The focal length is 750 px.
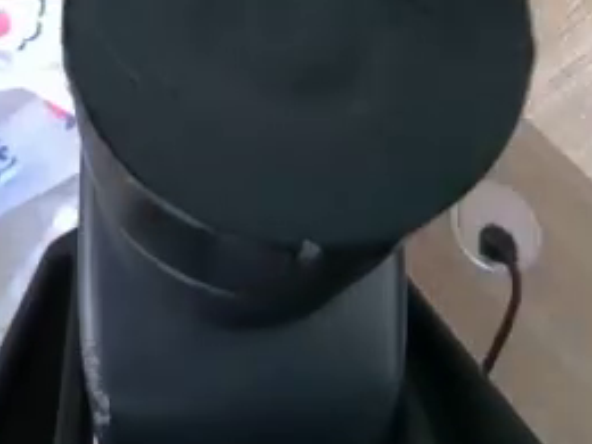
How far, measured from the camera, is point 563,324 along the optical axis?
16.28 inches

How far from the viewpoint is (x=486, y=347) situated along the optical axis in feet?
1.29

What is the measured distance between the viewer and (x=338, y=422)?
0.285 feet

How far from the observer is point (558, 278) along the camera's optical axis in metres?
0.42

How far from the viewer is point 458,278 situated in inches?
16.04

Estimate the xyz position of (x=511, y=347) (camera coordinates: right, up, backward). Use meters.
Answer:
(0.106, -0.065, -0.399)

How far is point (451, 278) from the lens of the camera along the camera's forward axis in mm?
406

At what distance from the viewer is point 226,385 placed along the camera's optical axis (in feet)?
0.27

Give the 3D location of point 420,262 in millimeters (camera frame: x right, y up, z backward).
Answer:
(62, -22, -406)

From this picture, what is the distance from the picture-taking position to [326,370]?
0.284ft

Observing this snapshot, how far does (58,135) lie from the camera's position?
0.34 metres
